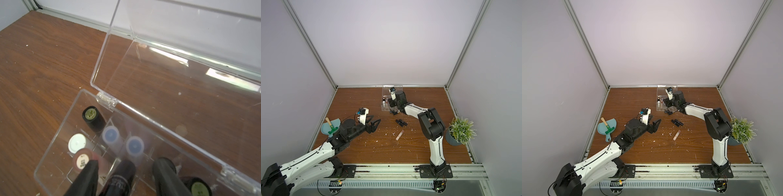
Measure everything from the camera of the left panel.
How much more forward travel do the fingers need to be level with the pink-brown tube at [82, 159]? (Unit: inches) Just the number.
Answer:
0.6
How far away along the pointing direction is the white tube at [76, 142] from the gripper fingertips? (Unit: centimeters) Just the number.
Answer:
4.3
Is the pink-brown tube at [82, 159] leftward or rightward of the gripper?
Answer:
left
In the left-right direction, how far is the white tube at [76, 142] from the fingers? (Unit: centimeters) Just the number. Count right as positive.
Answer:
-5.0
